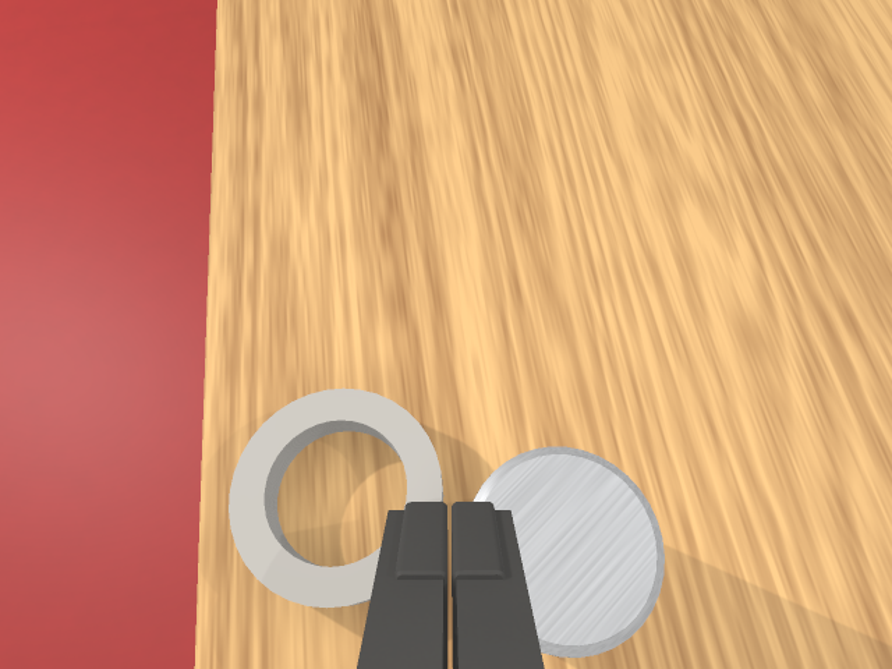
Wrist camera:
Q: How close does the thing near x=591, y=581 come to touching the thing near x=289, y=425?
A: roughly 0.016 meters
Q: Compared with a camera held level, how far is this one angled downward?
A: roughly 66°
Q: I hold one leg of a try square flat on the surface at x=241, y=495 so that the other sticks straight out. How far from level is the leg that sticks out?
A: roughly 90°
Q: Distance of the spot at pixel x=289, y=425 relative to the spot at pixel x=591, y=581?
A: roughly 0.184 meters
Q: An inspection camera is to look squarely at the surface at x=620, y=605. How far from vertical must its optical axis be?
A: roughly 0°
